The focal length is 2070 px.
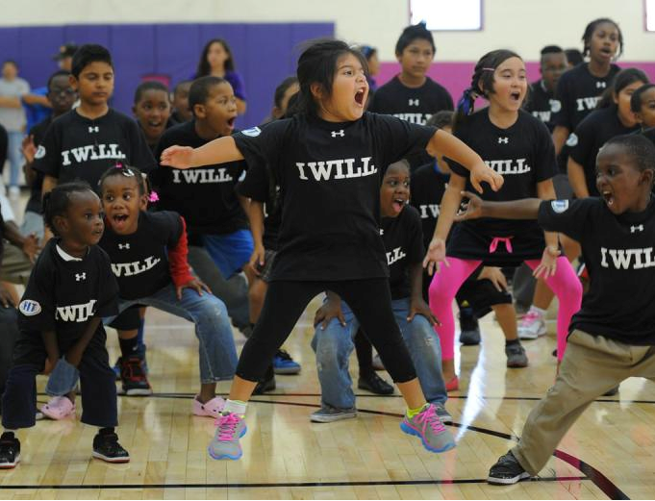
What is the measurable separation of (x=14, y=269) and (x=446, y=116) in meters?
2.87

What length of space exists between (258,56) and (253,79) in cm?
36

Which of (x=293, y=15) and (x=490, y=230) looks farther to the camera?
(x=293, y=15)

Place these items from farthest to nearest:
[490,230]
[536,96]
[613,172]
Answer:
[536,96] > [490,230] > [613,172]

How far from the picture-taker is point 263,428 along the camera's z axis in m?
9.40

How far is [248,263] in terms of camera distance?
11.8 metres

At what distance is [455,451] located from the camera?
28.2 ft

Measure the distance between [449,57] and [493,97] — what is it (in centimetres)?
2122

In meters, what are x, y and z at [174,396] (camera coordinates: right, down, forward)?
(-0.79, 0.76, 10.71)

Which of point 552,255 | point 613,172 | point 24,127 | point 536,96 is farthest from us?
point 24,127

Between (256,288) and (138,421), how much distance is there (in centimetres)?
198

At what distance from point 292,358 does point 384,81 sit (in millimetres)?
19778

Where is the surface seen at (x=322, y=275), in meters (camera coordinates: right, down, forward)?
(-0.02, 0.09, 7.73)

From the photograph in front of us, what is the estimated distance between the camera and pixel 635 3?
31656mm

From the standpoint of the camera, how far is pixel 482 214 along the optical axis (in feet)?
28.7

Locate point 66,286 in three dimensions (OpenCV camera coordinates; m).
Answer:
(-1.04, 0.14, 8.27)

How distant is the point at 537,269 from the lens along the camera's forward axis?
365 inches

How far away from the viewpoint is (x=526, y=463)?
7602 millimetres

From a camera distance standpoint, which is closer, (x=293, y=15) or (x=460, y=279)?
(x=460, y=279)

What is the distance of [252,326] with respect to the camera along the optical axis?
38.7 feet

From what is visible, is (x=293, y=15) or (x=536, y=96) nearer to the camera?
(x=536, y=96)

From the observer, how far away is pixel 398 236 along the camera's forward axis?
1004 centimetres

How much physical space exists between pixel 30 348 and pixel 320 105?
155 centimetres
